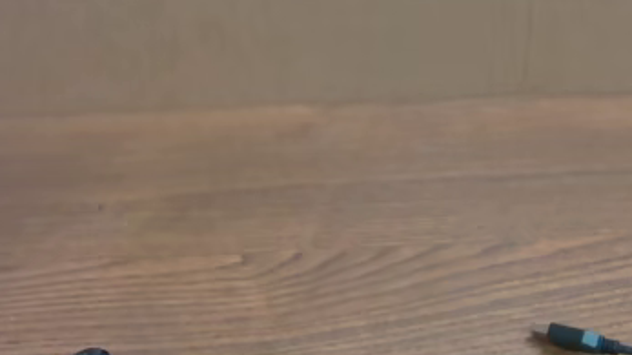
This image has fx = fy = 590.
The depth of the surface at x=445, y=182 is 0.466 meters.
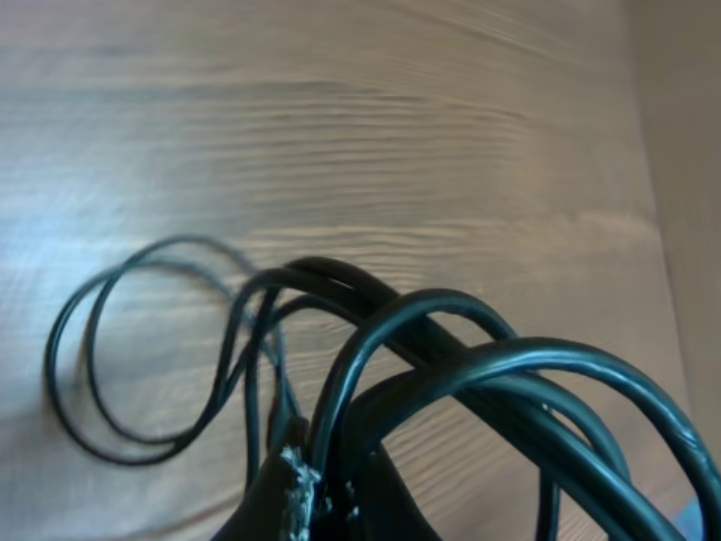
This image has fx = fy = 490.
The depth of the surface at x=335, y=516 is 0.076 meters.
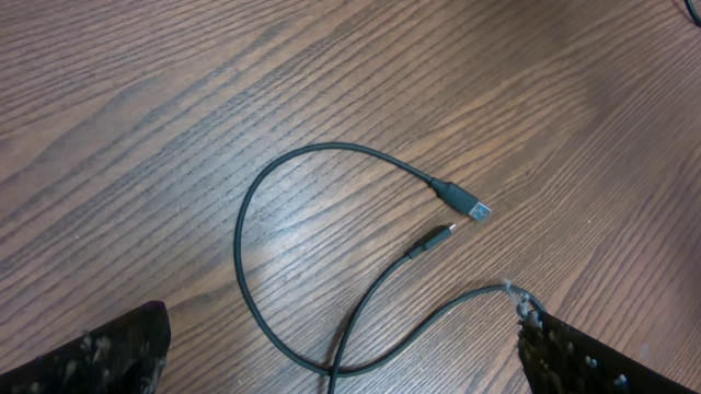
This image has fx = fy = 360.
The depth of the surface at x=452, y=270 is 0.259 meters.
